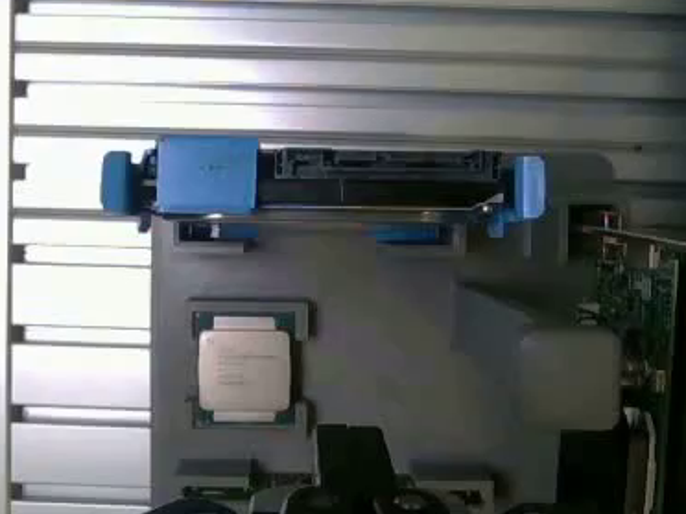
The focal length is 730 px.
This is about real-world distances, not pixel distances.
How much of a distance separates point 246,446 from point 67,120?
0.18 m

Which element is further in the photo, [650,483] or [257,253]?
[257,253]

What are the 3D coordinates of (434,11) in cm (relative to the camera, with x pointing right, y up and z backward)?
(4.3, 11.6, -34.6)

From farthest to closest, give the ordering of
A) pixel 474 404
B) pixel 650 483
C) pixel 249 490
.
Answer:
pixel 474 404, pixel 249 490, pixel 650 483

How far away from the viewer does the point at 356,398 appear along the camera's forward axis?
13.67 inches

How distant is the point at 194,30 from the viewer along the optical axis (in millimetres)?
340

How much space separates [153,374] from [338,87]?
163mm

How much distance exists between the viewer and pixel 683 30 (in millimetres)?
353

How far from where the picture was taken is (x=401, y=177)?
195mm

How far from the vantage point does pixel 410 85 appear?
34.8cm

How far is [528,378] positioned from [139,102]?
22.6 cm

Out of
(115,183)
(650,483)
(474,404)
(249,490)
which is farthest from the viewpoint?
(474,404)

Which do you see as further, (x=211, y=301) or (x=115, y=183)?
(x=211, y=301)

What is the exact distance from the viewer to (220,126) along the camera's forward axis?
0.34 metres

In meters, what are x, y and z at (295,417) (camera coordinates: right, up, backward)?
(-0.022, -0.074, -0.336)

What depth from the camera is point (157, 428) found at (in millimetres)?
342

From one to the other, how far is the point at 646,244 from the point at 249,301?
0.17m

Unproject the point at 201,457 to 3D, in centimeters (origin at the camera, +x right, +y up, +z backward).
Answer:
(-6.8, -9.6, -34.3)

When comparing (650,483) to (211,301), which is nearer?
(650,483)

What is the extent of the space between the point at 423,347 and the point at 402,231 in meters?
0.06

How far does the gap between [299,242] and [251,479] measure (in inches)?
4.39

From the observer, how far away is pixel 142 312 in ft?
1.14

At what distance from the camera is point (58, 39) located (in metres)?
0.34
